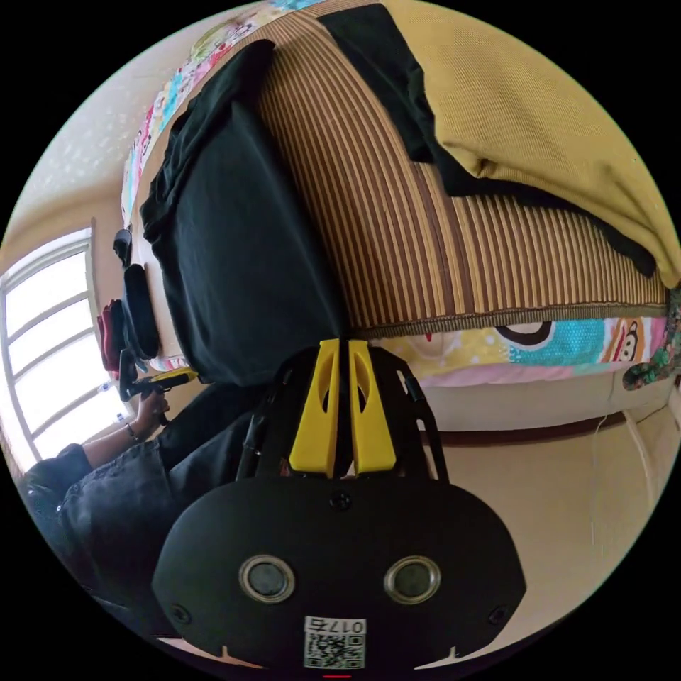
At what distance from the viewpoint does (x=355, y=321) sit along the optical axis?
153 mm

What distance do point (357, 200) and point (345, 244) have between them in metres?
0.033

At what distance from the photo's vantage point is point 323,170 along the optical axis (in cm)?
11.6

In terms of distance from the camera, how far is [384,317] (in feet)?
0.454

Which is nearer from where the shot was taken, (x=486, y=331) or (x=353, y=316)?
(x=486, y=331)

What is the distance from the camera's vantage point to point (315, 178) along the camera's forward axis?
122mm

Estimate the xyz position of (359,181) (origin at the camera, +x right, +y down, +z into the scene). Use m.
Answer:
(0.014, -0.115, 0.109)

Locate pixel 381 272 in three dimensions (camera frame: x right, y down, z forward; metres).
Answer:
(0.028, -0.052, 0.128)

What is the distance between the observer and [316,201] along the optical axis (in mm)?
130

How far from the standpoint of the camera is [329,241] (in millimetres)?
140

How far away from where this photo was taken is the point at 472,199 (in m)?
0.086

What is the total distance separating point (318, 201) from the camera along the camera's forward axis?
0.129m

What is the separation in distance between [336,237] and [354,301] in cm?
4.9

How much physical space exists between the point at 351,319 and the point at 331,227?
0.239 ft

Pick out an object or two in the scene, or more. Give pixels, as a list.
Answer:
- shirt (241, 262)
- mat (454, 262)

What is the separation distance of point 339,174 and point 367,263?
0.073 metres
